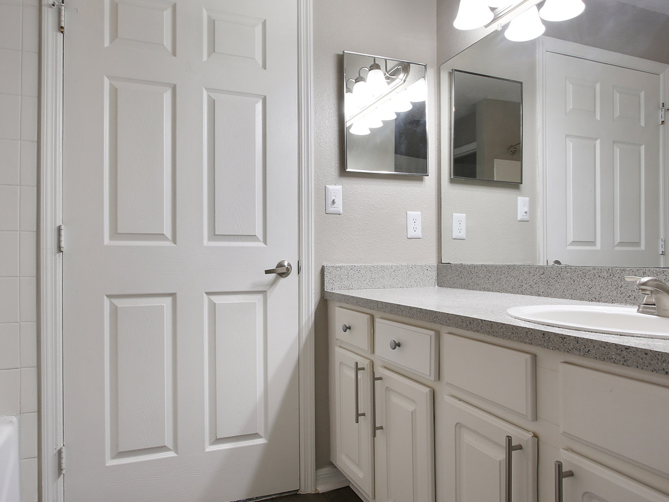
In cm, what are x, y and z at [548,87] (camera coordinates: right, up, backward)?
(71, 54, -147)

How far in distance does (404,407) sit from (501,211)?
0.88 meters

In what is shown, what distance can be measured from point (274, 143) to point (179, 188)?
0.40m

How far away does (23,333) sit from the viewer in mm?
1317

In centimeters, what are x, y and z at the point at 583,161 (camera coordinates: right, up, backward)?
(74, 27, -132)

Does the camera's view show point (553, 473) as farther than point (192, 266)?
No

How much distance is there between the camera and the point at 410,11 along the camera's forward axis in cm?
194

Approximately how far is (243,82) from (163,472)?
4.74ft

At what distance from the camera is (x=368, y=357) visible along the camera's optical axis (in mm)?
1400

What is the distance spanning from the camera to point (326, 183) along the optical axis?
5.71ft

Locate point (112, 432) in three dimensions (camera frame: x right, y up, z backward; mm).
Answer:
(-763, -622, -1401)

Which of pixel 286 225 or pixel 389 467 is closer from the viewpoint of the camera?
pixel 389 467

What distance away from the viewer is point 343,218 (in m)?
1.76

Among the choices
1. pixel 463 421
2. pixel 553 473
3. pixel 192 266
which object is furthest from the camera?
pixel 192 266

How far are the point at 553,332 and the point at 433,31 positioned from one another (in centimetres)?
167

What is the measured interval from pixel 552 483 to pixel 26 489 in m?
1.53

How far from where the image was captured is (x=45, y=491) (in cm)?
132

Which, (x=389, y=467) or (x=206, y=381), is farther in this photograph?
(x=206, y=381)

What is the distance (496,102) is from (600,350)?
4.19 ft

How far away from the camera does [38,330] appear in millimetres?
1334

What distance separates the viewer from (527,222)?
155cm

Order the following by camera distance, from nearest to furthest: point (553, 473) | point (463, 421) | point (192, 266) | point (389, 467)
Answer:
point (553, 473) → point (463, 421) → point (389, 467) → point (192, 266)

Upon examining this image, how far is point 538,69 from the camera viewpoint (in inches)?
59.5
